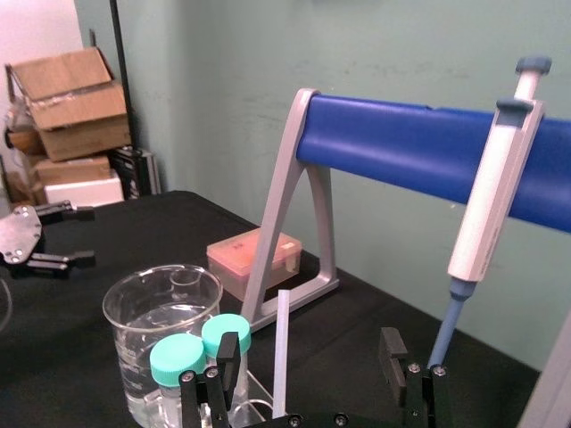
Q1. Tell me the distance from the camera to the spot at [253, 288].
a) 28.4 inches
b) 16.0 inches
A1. b) 16.0 inches

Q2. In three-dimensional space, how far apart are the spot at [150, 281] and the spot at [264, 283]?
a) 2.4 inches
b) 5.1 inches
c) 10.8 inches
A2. b) 5.1 inches

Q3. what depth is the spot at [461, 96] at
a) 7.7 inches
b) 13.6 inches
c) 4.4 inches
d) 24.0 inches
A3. d) 24.0 inches

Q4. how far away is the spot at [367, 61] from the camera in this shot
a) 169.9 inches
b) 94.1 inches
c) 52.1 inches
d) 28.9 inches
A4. d) 28.9 inches

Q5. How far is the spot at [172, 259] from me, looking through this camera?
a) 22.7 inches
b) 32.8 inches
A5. a) 22.7 inches

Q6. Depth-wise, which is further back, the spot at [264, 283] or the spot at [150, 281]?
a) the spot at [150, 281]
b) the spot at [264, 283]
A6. b) the spot at [264, 283]

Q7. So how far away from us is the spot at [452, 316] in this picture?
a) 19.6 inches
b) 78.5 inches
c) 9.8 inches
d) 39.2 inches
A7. c) 9.8 inches

